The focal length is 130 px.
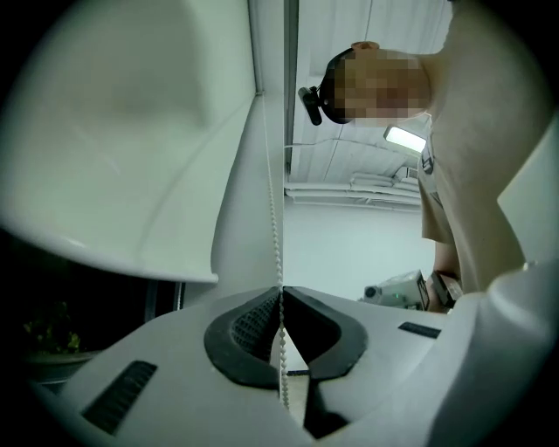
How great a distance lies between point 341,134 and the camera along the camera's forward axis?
1.39m

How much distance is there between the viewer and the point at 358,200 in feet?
7.12

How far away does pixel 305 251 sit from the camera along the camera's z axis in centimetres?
183.2

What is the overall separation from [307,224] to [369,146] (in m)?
1.47

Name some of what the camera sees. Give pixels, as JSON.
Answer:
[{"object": "bead chain", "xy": [274, 226]}]

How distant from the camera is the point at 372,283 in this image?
1.63m

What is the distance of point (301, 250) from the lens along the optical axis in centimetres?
184.0

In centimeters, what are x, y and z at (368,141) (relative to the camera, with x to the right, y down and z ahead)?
(118.0, -108.8, 141.7)

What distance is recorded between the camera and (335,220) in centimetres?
205.5

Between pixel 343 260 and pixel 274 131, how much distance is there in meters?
1.85

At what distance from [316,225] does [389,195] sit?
143.5 centimetres

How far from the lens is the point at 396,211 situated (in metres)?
2.16

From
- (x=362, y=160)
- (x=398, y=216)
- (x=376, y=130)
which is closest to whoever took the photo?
(x=376, y=130)

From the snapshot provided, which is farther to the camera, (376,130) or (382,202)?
(382,202)

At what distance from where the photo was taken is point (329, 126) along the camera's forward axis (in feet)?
4.29

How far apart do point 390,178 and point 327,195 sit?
1341mm

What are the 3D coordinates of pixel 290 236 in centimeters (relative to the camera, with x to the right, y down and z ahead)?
(15.6, 19.3, 192.8)

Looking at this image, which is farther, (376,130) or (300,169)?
(300,169)
